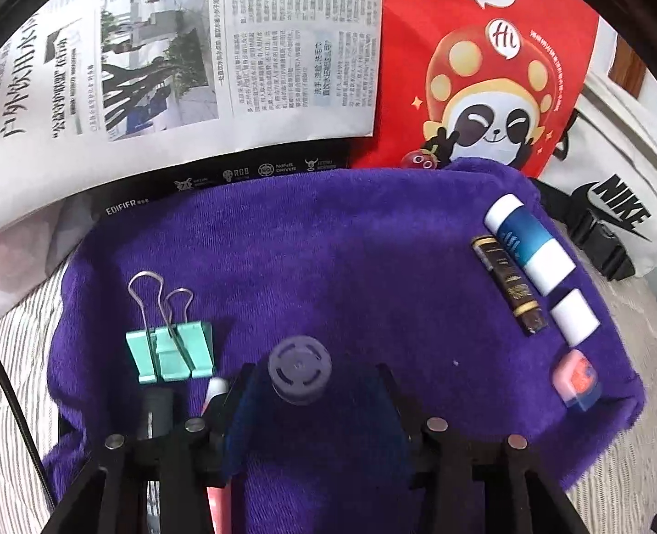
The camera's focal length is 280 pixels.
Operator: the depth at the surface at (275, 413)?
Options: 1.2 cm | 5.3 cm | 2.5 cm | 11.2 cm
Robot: 11.2 cm
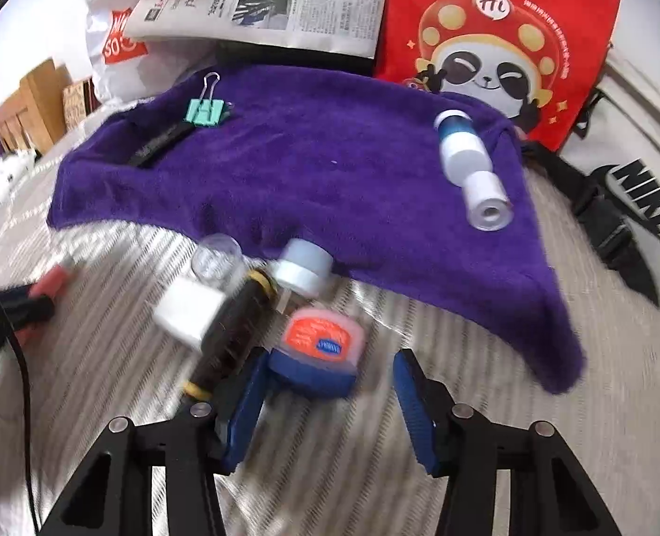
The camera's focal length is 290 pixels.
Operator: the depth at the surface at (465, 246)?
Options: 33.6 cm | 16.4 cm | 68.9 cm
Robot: 16.4 cm
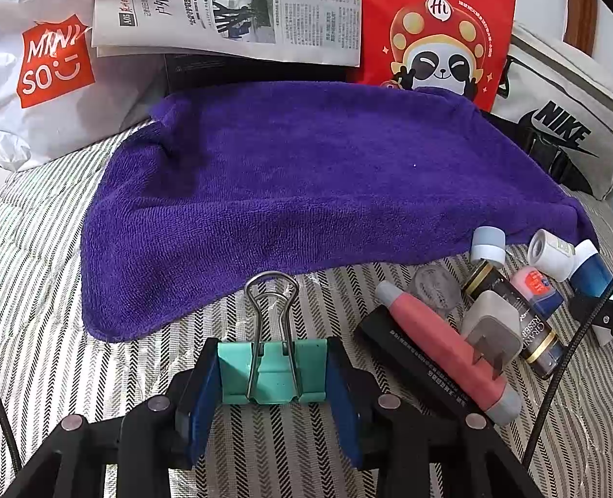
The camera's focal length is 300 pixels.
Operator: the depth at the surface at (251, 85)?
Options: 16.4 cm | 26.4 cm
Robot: 26.4 cm
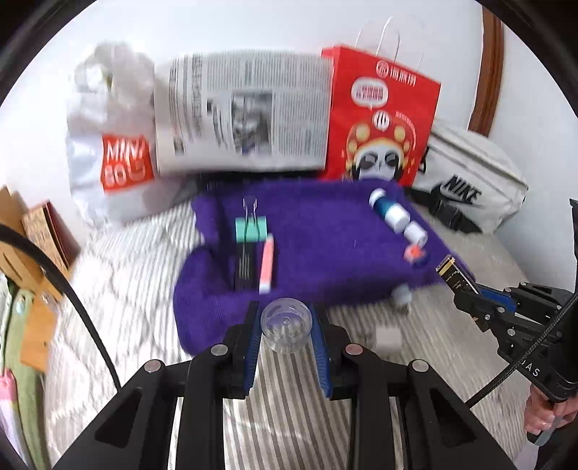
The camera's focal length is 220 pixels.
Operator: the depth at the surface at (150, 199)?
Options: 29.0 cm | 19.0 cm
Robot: 29.0 cm
